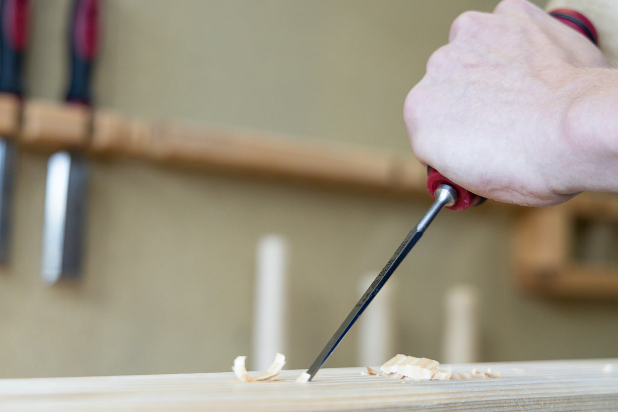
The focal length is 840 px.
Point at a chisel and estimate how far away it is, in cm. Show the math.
Location: (442, 200)
Opposite edges: (303, 380), (581, 15)
Apparent size = sqrt((581 - 303)^2 + (380 - 15)^2) = 459 px
True size: about 24.2 cm
Distance from the camera = focal length * true size / apparent size = 840 * 24.2 / 459 = 44.3 cm
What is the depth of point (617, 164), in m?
0.39
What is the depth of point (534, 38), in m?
0.46
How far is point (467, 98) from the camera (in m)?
0.45
